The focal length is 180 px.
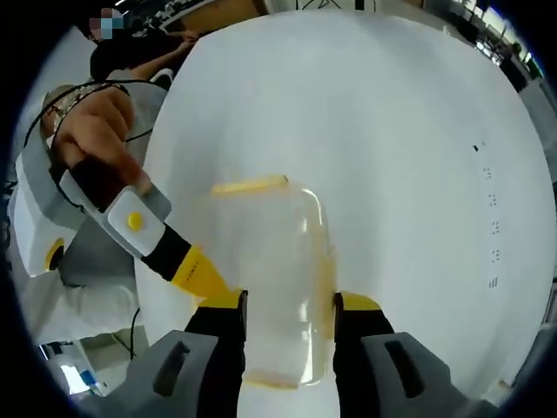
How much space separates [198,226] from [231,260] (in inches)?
2.52

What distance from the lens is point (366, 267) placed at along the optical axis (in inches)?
6.91

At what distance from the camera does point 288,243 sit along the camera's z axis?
196mm

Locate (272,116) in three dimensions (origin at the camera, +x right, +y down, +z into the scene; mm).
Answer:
(-17, -129, 224)

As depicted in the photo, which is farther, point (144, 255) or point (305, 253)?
point (305, 253)

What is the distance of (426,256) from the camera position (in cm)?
16.1

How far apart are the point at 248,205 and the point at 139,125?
1.132 ft

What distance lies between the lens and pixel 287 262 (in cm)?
19.3

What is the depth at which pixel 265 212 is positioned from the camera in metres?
0.207

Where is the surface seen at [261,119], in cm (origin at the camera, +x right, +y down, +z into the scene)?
(-3.2, -12.5, 22.7)

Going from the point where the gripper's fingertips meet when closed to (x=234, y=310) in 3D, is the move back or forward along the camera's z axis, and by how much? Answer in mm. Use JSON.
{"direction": "back", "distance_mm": 48}

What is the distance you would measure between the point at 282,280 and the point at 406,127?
0.808 feet

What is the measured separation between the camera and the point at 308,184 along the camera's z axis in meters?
0.201

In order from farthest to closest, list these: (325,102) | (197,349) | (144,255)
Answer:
(325,102) > (144,255) > (197,349)

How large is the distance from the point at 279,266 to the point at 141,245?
0.145m

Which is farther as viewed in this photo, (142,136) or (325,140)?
(142,136)

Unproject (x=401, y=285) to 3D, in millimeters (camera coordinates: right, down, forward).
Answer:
(129, 81, 163)

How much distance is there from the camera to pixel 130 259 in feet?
0.802

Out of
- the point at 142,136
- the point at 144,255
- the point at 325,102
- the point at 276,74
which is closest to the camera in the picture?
the point at 144,255

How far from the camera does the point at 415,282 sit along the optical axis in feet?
0.524

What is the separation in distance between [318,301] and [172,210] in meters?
0.232

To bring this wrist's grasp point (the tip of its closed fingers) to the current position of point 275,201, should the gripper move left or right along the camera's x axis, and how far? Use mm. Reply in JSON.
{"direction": "left", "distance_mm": 22}

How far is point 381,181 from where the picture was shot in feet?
0.606

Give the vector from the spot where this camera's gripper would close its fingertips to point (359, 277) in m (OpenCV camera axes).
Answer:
(0.066, 0.014, 0.048)

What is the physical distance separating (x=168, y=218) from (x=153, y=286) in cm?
12.0

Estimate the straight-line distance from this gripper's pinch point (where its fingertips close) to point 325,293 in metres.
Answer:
0.069

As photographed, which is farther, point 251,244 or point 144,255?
point 251,244
